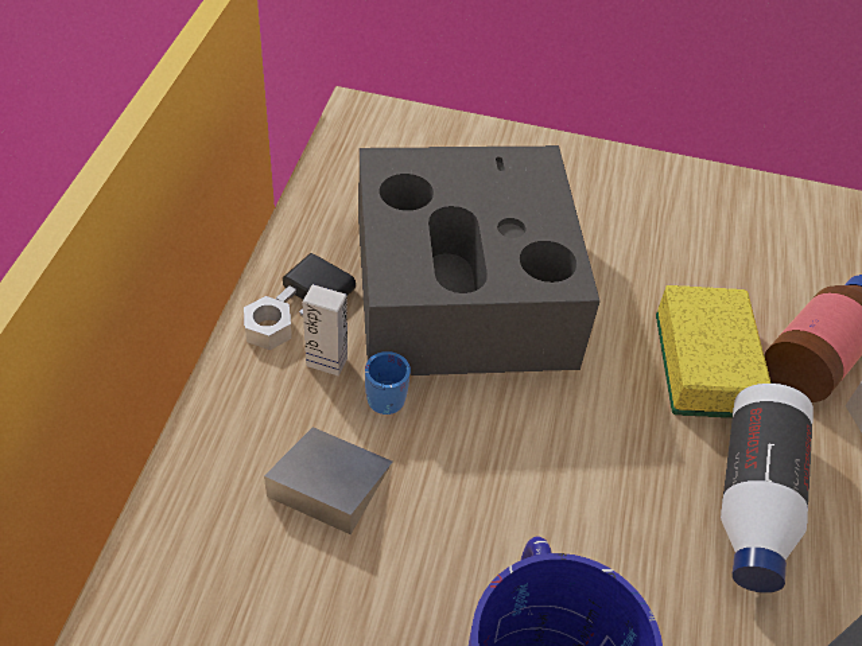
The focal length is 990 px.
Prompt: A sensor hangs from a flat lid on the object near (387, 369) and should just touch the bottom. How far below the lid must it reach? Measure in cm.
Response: 3

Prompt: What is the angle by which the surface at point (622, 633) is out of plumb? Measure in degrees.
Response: 2

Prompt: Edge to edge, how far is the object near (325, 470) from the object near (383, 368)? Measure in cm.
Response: 3

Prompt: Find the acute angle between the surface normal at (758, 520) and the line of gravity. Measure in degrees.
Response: 33

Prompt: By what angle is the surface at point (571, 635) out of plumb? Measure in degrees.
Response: 4

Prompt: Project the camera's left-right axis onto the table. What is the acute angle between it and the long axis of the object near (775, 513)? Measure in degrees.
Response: 73

